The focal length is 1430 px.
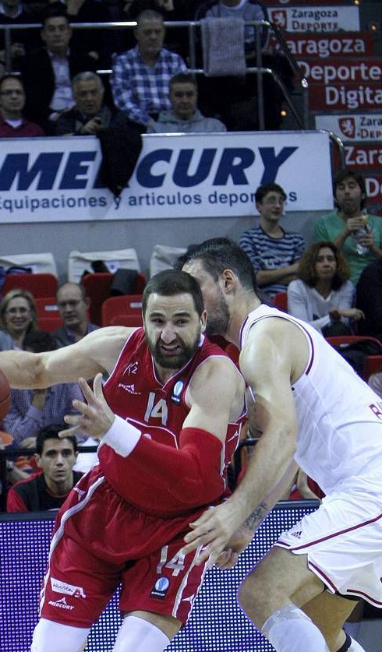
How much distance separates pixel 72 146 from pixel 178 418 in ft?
23.0

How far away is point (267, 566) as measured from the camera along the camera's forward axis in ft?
14.5

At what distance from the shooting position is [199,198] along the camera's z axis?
38.5 feet

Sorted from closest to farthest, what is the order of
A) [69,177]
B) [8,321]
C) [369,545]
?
[369,545], [8,321], [69,177]

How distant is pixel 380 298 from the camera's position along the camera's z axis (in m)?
10.5

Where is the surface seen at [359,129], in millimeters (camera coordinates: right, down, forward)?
(1691, -1965, 14473)

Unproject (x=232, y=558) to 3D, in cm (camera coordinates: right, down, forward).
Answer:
(13, 73, 449)

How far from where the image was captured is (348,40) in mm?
15573

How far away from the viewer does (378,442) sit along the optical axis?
15.4 ft

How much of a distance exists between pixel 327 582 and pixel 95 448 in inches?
133

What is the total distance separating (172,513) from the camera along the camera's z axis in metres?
4.70

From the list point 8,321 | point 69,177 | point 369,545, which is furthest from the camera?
point 69,177

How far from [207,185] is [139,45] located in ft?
4.39

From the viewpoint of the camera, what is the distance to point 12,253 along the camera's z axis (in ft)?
37.7

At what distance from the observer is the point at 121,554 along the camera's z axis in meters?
4.70

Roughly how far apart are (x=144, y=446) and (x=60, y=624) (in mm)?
833

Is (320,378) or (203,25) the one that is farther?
(203,25)

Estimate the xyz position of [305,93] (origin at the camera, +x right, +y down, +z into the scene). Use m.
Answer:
(1.00, -2.04, 12.71)

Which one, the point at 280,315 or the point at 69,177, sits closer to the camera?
the point at 280,315

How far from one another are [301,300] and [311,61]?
5.50m

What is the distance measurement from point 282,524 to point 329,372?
8.94 feet

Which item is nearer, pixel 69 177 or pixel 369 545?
pixel 369 545

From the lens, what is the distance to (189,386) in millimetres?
4652
